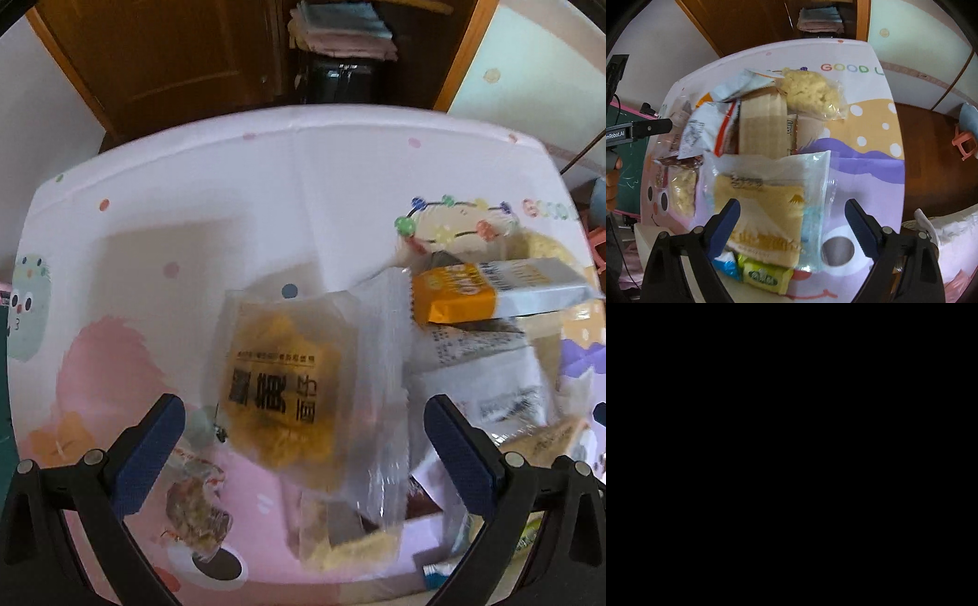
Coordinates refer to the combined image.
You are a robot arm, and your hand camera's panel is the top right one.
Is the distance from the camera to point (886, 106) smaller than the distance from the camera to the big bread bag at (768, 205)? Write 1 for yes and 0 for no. 0
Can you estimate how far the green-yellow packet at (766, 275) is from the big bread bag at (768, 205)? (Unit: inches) ~3.5 in
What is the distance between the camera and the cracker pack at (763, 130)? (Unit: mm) ~146 mm
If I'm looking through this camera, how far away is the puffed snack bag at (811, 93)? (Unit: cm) ~15.1 cm
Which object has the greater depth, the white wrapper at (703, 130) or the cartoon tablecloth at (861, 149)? the cartoon tablecloth
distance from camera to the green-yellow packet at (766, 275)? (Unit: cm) ~12.2 cm
